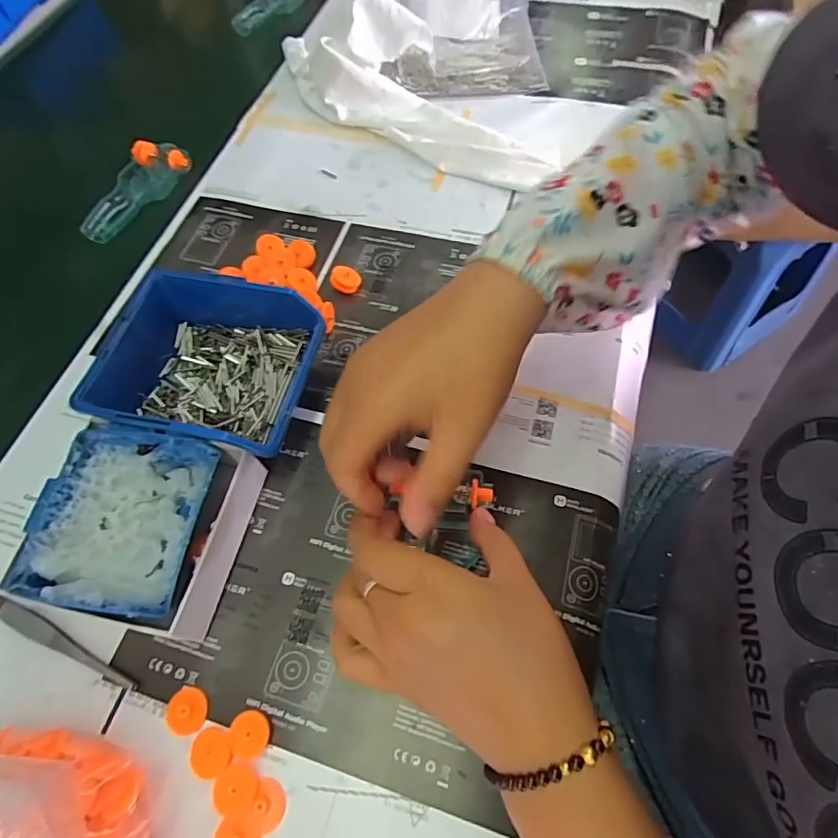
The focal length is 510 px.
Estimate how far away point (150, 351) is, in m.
0.31
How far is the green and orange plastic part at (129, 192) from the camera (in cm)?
48.6
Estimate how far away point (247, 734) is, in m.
0.27
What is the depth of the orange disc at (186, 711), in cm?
27.5
